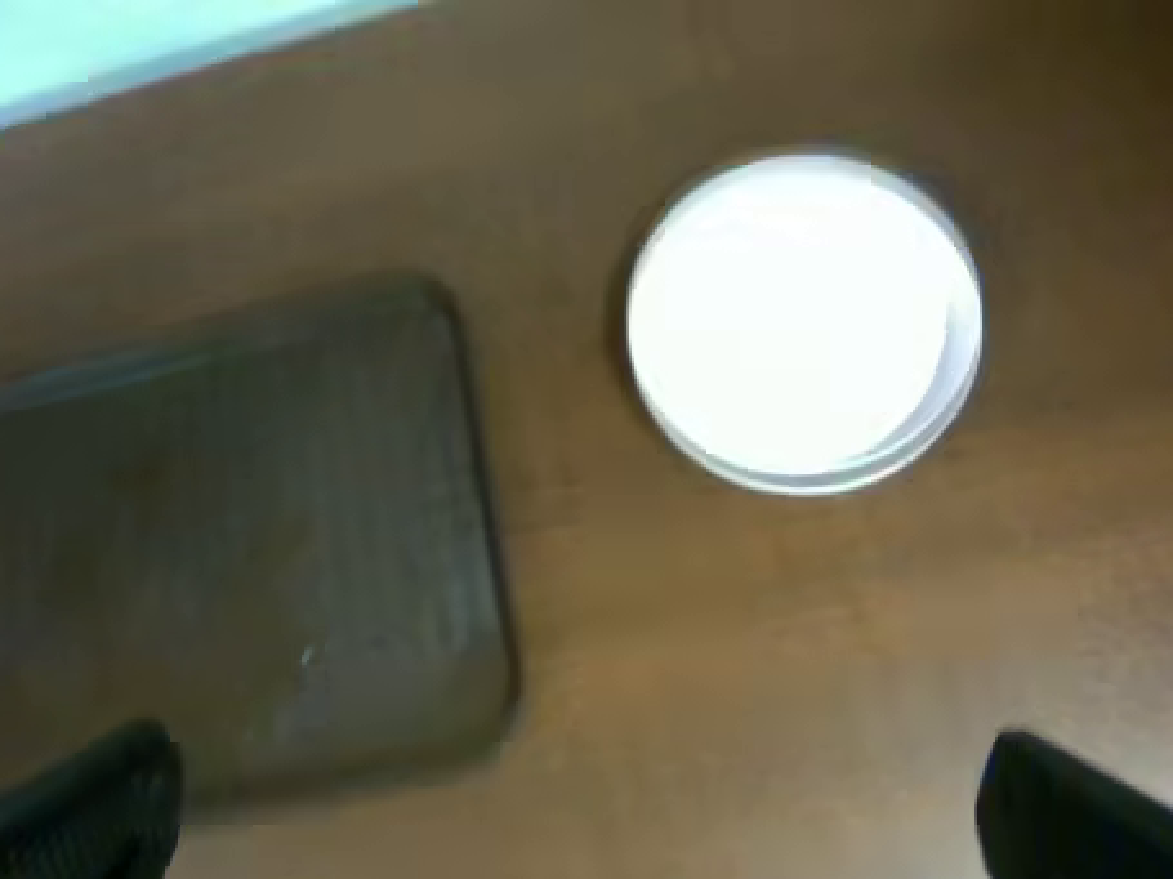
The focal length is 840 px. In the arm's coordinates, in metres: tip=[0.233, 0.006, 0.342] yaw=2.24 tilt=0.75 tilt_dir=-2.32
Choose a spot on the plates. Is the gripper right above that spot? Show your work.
Plates: pixel (803, 320)
Spot straight below the gripper: (674, 735)
Offset right in the picture ≈ 0.079 m
Offset up in the picture ≈ 0.226 m
Picture right, in the arm's axes = (cos(yaw), sin(yaw)) = (cos(2.24), sin(2.24)) = (-0.620, 0.784)
Picture up, in the arm's axes = (-sin(yaw), cos(yaw)) = (-0.784, -0.620)
Move = offset right · picture right + offset up · picture up = 0.079 · (-0.620, 0.784) + 0.226 · (-0.784, -0.620) = (-0.226, -0.078) m
Goal = tip + move = (0.233, 0.006) + (-0.226, -0.078) = (0.007, -0.072) m
Length of the move = √((-0.226)² + (-0.078)²) = 0.239 m
Lined up (within 0.02 m)? 0.239 ≥ 0.02, so no
